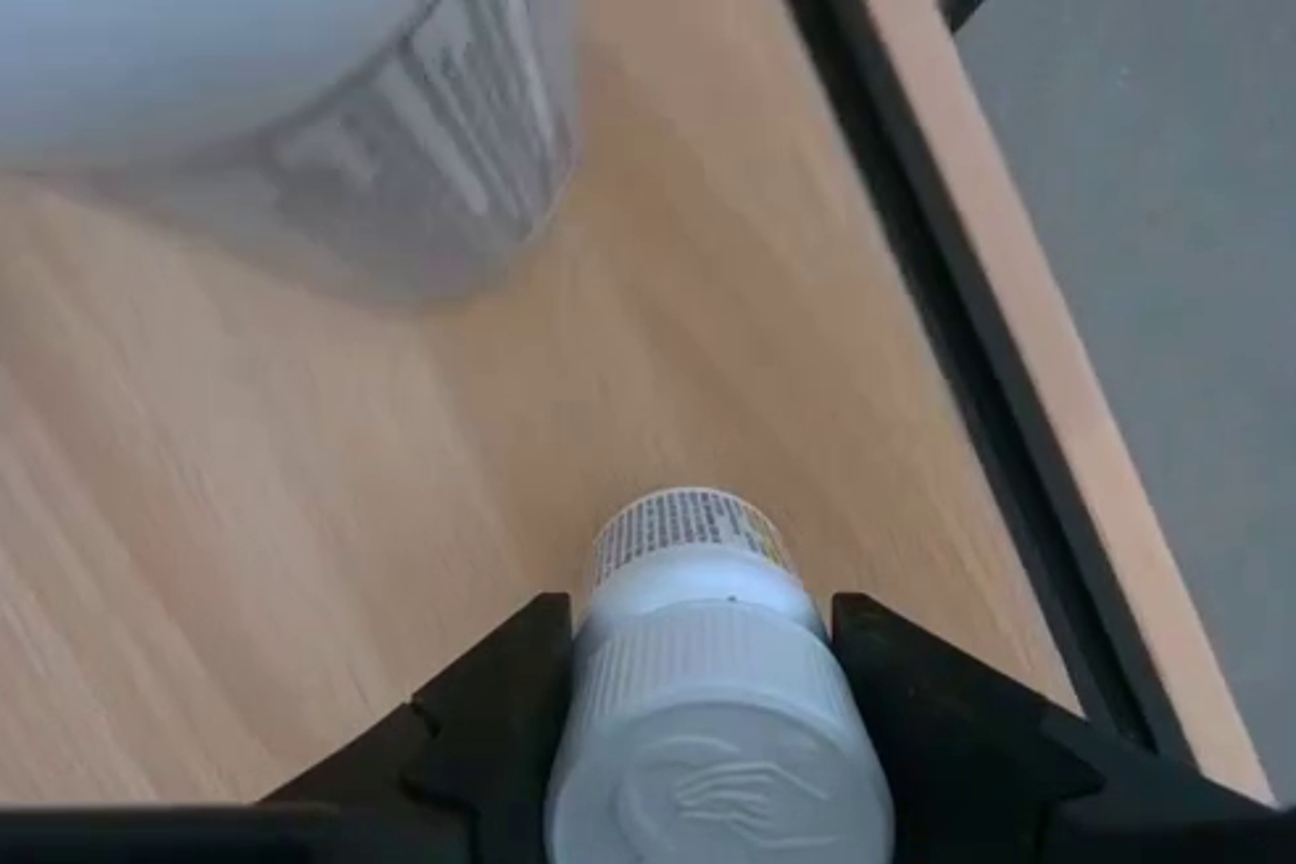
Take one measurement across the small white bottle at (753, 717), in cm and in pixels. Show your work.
Physical size ≈ 2.7 cm
Opposite edges: (567, 717), (860, 717)
Apparent size = 860 - 567 = 293 px
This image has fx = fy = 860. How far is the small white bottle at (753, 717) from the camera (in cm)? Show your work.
Distance = focal length × physical size / apparent size = 860 × 2.7 / 293 = 7.9 cm
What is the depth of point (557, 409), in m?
0.151
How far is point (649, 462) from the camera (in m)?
0.151
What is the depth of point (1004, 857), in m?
0.065
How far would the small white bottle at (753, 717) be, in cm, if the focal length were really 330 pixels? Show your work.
Distance = focal length × physical size / apparent size = 330 × 2.7 / 293 = 3.0 cm
